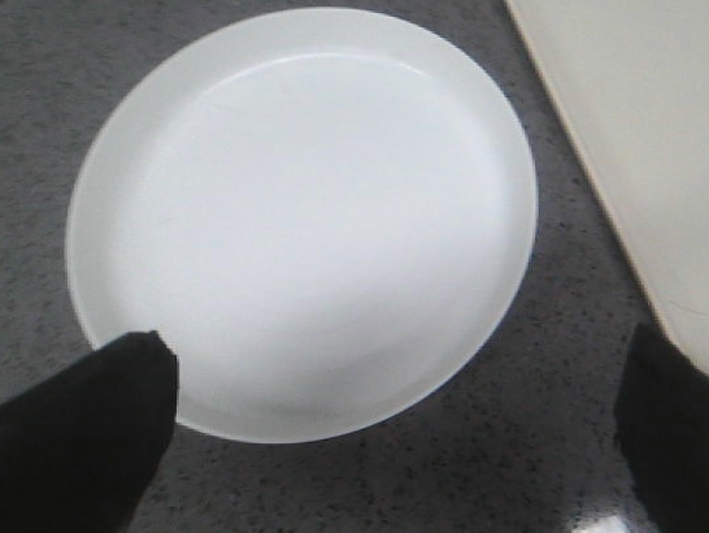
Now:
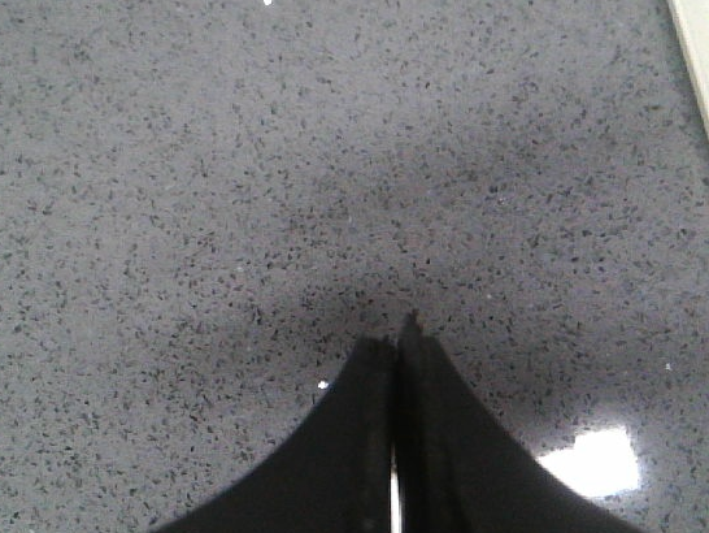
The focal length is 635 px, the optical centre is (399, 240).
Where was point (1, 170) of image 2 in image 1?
out of view
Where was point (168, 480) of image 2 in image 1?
hidden
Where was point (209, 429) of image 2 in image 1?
hidden
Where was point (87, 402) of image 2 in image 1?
hidden
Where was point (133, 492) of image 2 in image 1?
hidden
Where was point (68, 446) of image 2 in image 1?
out of view
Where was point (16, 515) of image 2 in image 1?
out of view
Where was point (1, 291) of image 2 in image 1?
out of view
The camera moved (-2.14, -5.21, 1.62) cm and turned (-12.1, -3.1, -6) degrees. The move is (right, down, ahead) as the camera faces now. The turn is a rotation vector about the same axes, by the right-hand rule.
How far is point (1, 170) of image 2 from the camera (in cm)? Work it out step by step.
Match in image 1: out of view, so can't triangulate
Depth ≈ 26.6 cm
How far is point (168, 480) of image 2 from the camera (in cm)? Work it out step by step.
Match in image 1: hidden, so can't triangulate
Depth ≈ 23.9 cm
